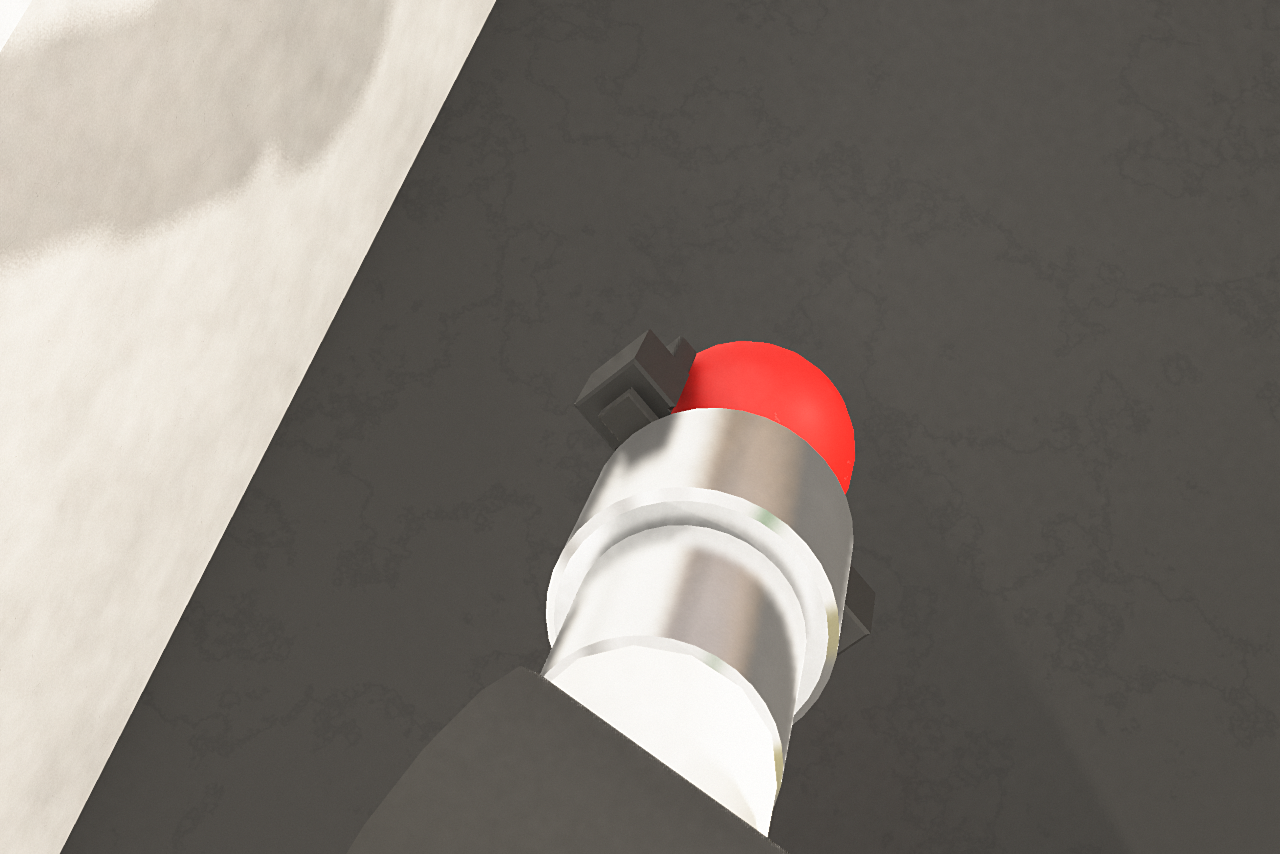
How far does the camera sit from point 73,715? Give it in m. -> 0.836 m.
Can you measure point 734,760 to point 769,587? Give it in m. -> 0.077 m.
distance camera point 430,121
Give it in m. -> 1.014 m.
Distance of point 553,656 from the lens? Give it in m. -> 0.438 m.
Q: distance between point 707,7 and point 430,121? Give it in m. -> 0.160 m.
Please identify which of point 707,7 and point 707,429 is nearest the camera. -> Point 707,429.
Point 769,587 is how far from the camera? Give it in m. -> 0.466 m.
